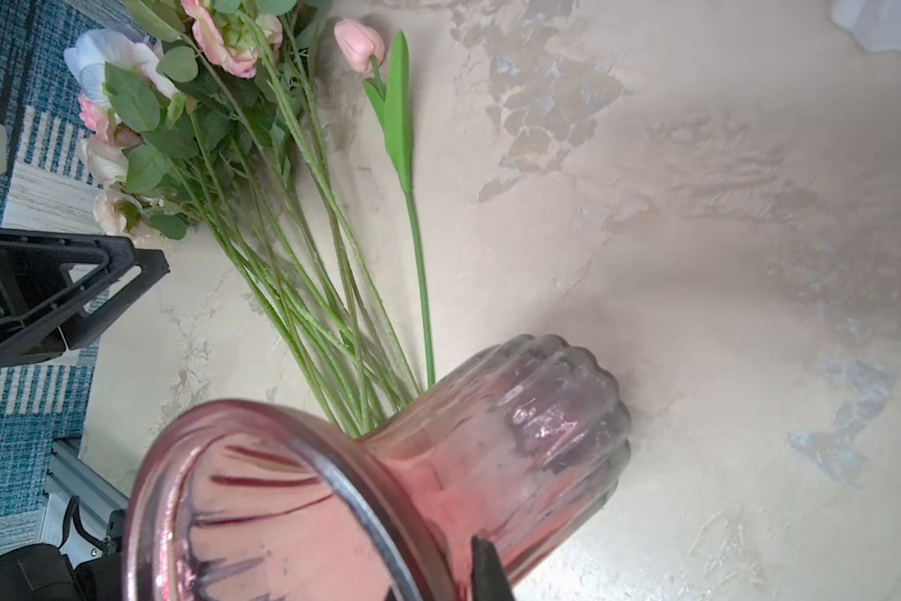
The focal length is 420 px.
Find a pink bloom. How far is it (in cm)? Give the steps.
Position in the image: (361, 44)
Edge pixels: (340, 21), (372, 58)
Apparent size = sqrt((372 - 340)^2 + (58 - 21)^2) = 49 px
True size ≈ 4.2 cm
Depth = focal length * true size / apparent size = 420 * 4.2 / 49 = 36.0 cm
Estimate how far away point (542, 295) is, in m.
0.29
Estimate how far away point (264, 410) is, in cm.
8.3
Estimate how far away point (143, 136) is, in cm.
42.8
